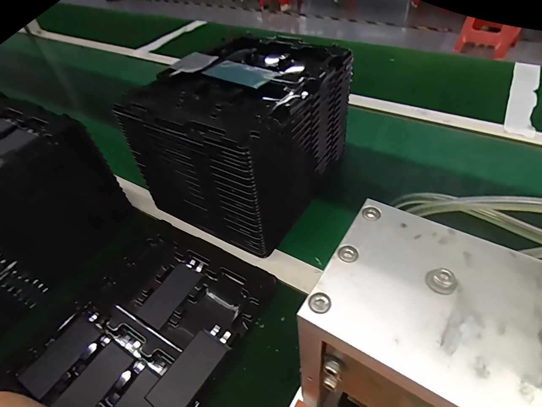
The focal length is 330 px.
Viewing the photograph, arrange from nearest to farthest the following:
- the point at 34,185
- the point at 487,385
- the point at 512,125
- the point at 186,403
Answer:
the point at 487,385
the point at 186,403
the point at 34,185
the point at 512,125

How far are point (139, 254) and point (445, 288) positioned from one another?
1.361 ft

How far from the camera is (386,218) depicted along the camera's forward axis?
0.563 ft

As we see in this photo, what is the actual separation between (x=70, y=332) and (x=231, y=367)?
209 mm

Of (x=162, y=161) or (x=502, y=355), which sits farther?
(x=162, y=161)

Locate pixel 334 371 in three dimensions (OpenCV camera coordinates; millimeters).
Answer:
(30, 80, 156)

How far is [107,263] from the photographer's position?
44.0 cm

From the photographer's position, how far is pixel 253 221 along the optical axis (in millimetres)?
396

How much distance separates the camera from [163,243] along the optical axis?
47.5 cm

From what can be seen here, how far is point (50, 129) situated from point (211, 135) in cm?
24.3

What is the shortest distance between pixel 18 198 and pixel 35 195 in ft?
0.085

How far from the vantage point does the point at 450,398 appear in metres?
0.116

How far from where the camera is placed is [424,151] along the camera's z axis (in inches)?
22.83

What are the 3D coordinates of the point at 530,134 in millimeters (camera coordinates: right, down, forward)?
(462, -123, 579)

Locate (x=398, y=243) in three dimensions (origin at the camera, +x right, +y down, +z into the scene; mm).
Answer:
(63, 20, 161)

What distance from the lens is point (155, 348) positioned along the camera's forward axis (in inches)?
14.65

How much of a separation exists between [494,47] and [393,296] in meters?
2.791

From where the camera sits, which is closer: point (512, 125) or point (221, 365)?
point (221, 365)

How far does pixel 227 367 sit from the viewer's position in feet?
1.145

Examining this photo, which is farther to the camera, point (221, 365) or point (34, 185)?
point (34, 185)

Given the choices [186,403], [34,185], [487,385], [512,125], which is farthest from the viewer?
[512,125]

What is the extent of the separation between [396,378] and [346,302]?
0.033 metres

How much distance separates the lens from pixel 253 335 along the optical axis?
0.378 m
